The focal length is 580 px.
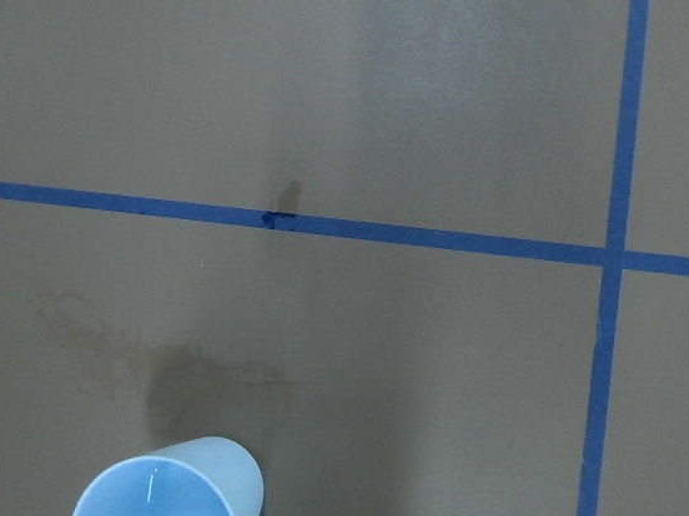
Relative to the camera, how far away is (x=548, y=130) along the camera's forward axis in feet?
1.029

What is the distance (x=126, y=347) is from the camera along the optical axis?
0.331 meters

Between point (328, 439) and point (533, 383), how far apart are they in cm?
11.5

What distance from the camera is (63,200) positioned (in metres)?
0.340

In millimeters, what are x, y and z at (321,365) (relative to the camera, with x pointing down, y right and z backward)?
(60, -13, -320)

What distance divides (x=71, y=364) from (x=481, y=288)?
0.239 meters

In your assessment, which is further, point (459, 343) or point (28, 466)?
point (28, 466)

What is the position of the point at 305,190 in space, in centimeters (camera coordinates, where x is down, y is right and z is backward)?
(-3.8, -2.2, -32.6)

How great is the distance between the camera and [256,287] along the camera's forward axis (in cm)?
32.6

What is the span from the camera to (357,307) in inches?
12.57

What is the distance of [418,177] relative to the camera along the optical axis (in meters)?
0.320

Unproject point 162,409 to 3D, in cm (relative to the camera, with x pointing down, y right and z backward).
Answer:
(8.7, -10.4, -32.7)

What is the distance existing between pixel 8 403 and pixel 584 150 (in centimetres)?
35.9

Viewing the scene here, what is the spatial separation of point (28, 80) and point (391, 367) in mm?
274

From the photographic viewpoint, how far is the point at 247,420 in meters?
0.322

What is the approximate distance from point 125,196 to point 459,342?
0.685 ft

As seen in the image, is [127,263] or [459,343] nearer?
[459,343]

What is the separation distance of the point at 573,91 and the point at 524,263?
9.7 cm

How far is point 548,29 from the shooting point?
0.316m

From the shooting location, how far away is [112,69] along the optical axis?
13.43 inches

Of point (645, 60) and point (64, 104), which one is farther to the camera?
point (64, 104)
